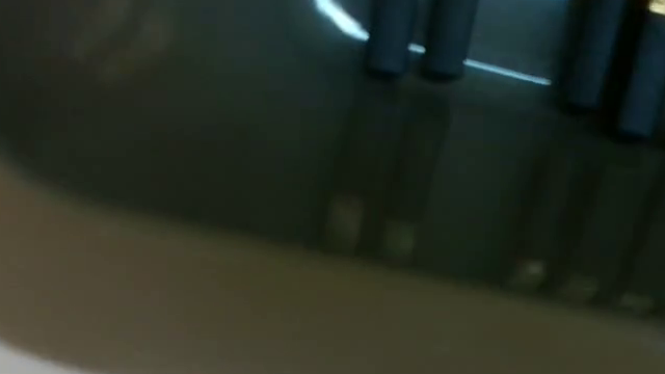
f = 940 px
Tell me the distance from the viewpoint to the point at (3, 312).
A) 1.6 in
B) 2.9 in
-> B) 2.9 in
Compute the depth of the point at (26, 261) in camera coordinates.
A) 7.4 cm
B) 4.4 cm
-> A) 7.4 cm
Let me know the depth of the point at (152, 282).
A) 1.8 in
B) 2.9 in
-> B) 2.9 in
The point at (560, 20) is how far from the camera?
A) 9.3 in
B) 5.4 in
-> B) 5.4 in
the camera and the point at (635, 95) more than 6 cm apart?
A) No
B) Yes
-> B) Yes
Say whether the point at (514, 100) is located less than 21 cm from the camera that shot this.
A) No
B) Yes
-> B) Yes
